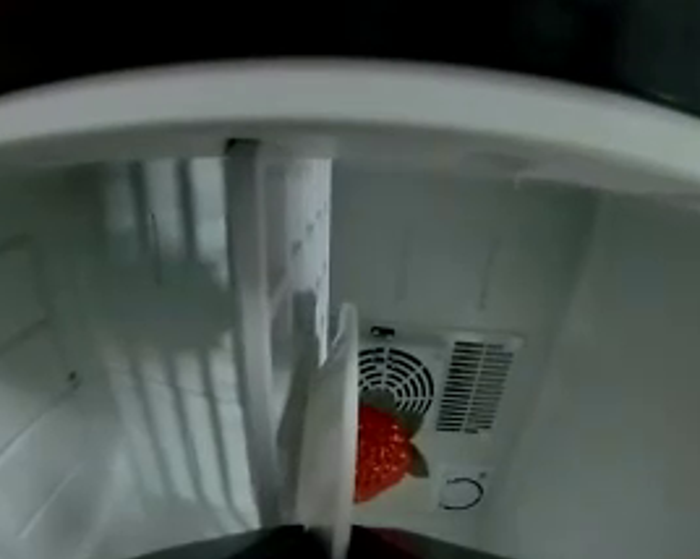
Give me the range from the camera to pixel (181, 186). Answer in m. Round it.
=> 0.24 m
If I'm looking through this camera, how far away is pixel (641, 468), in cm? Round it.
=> 17 cm
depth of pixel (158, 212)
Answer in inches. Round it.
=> 10 in
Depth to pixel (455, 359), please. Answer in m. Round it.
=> 0.28 m
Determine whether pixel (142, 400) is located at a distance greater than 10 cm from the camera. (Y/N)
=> Y
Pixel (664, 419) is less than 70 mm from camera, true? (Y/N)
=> N
